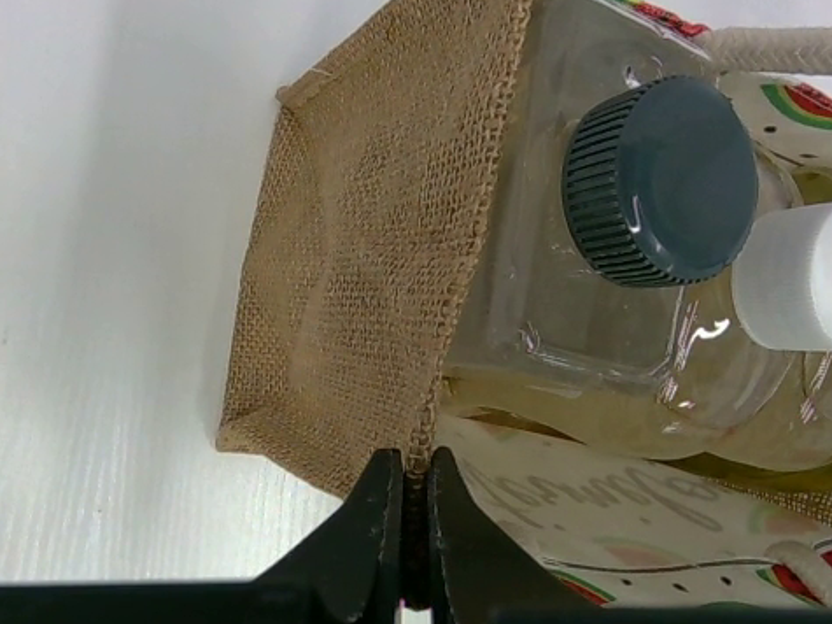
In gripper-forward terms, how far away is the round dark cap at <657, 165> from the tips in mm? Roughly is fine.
The round dark cap at <657, 165> is 19 millimetres ahead.
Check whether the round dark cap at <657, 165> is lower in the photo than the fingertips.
No.
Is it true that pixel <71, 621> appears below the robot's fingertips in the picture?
Yes.
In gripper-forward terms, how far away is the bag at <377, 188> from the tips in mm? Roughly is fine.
The bag at <377, 188> is 65 millimetres ahead.
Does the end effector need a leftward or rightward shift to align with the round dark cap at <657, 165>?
Right for the round dark cap at <657, 165>.
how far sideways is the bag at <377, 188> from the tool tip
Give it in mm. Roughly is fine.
9 millimetres left.
